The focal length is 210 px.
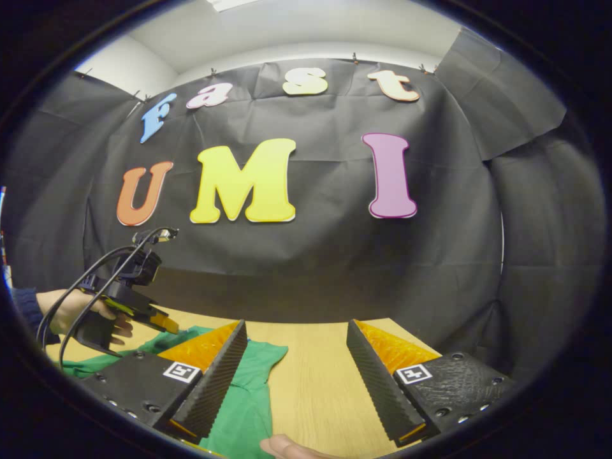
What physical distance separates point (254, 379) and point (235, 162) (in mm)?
689

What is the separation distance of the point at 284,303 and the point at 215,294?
0.220 meters

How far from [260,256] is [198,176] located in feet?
1.291

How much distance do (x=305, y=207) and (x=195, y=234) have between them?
1.181 ft

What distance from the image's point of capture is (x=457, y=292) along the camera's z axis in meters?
0.493

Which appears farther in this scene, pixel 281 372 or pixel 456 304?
pixel 456 304

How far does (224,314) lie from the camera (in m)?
0.572

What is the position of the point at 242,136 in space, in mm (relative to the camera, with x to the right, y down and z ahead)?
(-227, -387, 643)

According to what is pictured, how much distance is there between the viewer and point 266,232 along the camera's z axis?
0.574 m

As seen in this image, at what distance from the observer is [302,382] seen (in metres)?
0.279

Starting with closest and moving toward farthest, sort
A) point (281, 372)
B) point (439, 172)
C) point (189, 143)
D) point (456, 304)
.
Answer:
point (281, 372), point (456, 304), point (439, 172), point (189, 143)

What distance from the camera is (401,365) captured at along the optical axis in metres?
0.071

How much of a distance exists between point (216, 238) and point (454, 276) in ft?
2.514

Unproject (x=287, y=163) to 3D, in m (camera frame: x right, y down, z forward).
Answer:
(-0.056, -0.235, 0.607)

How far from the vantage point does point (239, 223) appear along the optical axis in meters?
0.583

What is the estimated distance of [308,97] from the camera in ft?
2.179

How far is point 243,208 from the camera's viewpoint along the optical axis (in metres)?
0.592

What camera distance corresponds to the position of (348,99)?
64.7 cm

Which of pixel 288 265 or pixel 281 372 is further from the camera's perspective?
pixel 288 265

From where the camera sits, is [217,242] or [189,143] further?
[189,143]

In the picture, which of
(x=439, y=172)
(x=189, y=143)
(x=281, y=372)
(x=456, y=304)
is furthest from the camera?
(x=189, y=143)

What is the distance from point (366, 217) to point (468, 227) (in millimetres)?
371

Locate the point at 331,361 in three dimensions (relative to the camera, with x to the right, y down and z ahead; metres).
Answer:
(0.060, 0.329, 0.359)
